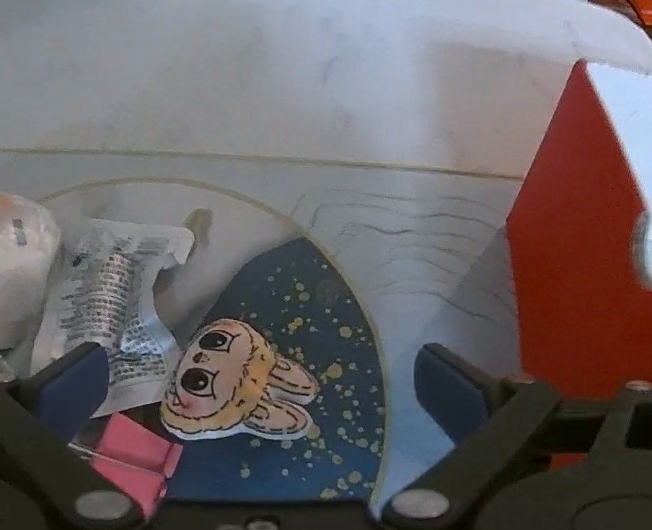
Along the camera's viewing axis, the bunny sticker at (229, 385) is 194 mm out.
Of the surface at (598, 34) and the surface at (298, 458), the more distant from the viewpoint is the surface at (598, 34).
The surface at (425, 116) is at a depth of 337 mm.
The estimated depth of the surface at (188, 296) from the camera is 250 mm.
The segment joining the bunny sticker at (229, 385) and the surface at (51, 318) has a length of 98 mm.
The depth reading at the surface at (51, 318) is 225 mm.
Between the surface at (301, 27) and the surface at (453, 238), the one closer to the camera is the surface at (453, 238).
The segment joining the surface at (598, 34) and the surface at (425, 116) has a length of 254 mm.
